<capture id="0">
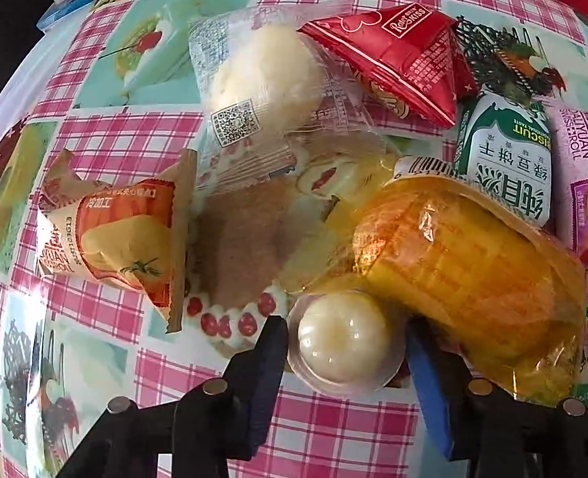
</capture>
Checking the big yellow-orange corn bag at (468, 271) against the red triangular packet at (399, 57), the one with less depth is the big yellow-orange corn bag.
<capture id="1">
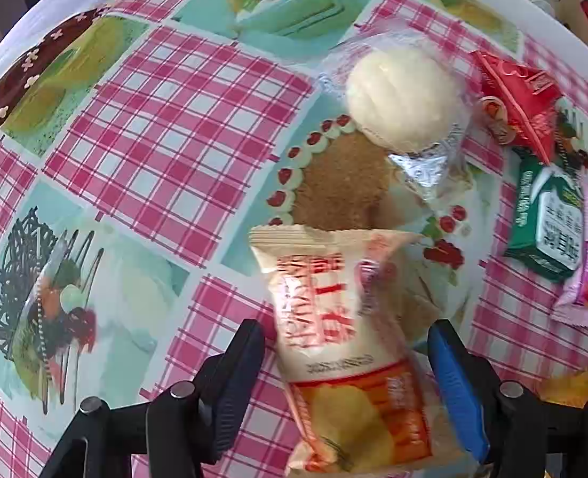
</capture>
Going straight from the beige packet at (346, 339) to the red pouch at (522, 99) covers 6 inches.
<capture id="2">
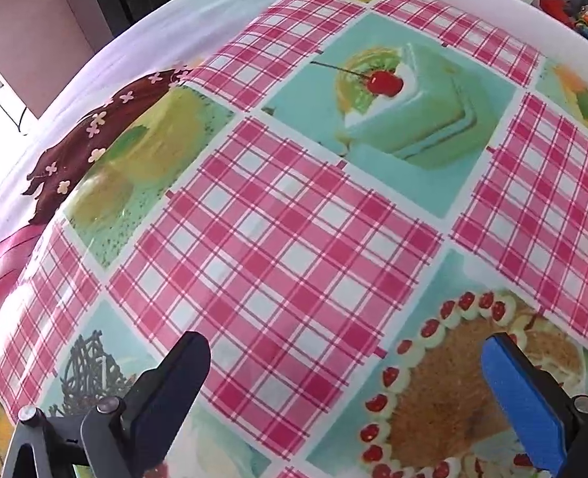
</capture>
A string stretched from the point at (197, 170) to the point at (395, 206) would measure 4 inches.
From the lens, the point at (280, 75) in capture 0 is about 5 inches away.
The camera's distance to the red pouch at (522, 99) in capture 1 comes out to 5 inches.
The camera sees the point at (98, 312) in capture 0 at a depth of 5 inches.
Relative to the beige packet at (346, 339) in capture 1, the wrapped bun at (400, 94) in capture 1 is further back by 1 inch.
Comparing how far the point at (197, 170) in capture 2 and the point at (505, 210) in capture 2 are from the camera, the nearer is the point at (505, 210) in capture 2.
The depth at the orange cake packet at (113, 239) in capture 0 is 4 inches.
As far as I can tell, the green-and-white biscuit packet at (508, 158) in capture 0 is 4 inches from the camera.
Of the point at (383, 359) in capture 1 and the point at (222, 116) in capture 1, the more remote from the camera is the point at (222, 116) in capture 1.
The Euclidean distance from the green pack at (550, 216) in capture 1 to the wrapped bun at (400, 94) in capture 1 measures 4 inches.
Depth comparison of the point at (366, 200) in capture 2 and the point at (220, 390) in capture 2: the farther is the point at (366, 200) in capture 2.
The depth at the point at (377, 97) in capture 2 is 7 inches.
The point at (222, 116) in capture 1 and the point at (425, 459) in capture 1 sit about 7 inches from each other.
